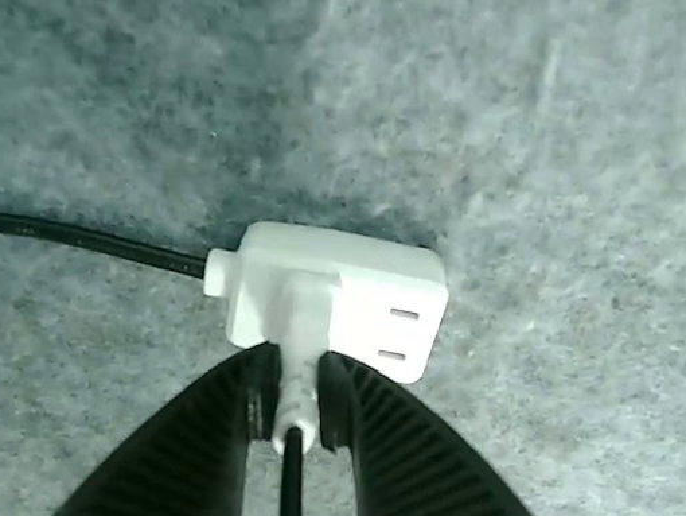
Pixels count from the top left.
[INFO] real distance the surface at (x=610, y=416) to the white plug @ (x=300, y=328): 129 mm.
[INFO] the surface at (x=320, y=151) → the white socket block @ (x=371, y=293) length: 39 mm.
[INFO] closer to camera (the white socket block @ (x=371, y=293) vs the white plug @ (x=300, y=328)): The white plug.
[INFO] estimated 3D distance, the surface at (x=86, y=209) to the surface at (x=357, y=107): 79 mm.
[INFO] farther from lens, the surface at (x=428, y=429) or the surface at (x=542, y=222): The surface at (x=542, y=222).
